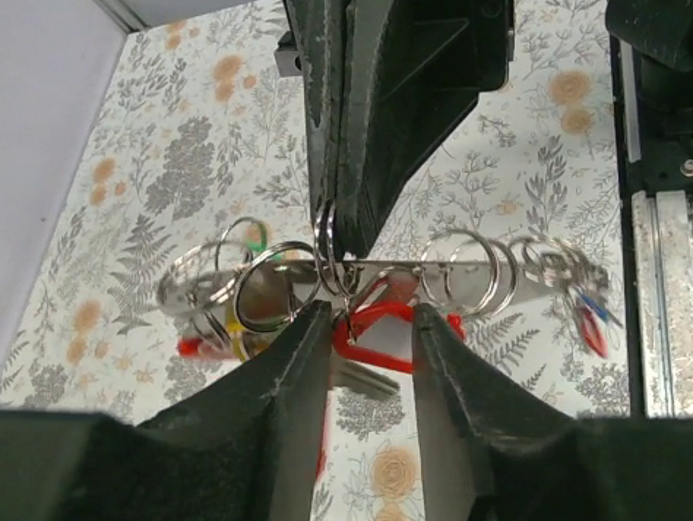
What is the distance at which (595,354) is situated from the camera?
43.3 centimetres

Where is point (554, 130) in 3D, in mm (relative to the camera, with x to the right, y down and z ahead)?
(196, -122, 522)

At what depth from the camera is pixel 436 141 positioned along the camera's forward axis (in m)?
0.170

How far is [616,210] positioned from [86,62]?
2.581 ft

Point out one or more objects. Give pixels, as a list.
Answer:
- keyring (377,324)
- straight metal bar (532,277)

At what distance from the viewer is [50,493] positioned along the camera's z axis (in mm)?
34

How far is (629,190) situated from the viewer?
18.73 inches

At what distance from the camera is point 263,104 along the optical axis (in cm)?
70.7

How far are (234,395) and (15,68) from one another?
2.795ft

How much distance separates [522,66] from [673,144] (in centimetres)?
17.5

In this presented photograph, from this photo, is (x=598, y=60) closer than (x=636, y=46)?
No

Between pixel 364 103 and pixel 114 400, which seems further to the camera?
pixel 114 400

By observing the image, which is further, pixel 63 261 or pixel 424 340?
pixel 63 261

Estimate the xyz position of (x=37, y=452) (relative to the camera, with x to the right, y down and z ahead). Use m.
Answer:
(-0.018, 0.011, 0.035)

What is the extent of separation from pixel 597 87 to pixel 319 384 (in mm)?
507

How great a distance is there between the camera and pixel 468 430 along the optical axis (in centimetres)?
6.9

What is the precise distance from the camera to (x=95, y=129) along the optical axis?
33.17 inches

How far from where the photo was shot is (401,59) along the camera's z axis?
0.145 m
